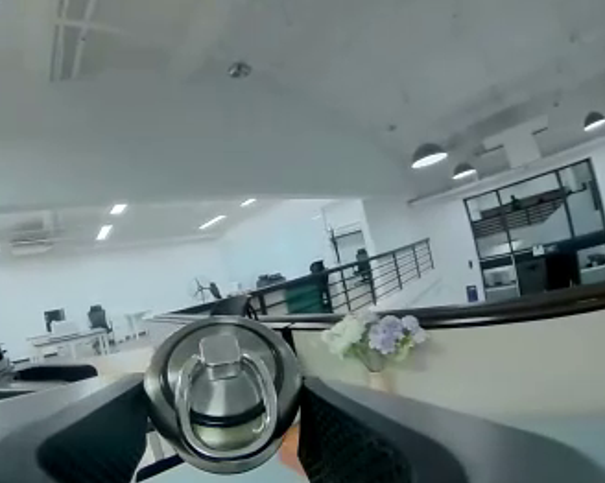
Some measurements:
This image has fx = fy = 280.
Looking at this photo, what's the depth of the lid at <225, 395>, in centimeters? Close to 8.6 centimeters.
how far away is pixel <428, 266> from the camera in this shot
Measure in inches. Its depth is about 265.8 inches.
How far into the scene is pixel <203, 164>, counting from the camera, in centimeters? It's about 272.5 centimeters away.
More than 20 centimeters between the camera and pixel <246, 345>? nope
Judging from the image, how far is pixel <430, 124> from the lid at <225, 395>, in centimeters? About 565.9 centimeters.
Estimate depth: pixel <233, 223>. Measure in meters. I'd say 5.638 meters.
